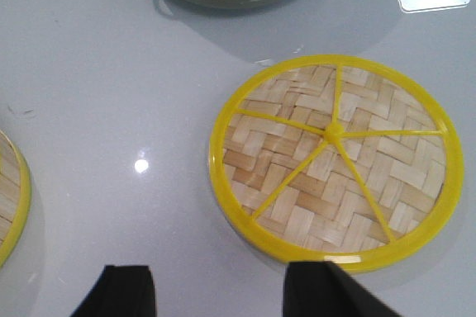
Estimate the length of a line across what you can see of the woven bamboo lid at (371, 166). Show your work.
Physical size ~ 21.7 cm
Edges: (211, 143), (461, 180)
Apparent size = sqrt((461 - 211)**2 + (180 - 143)**2) = 253 px
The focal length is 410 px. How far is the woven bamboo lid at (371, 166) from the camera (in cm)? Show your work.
Depth = focal length * physical size / apparent size = 410 * 21.7 / 253 = 35.2 cm
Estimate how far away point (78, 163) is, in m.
0.421
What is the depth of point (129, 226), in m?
0.385
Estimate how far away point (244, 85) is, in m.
0.414
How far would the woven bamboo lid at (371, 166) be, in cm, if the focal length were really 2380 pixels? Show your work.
Depth = focal length * physical size / apparent size = 2380 * 21.7 / 253 = 204.1 cm
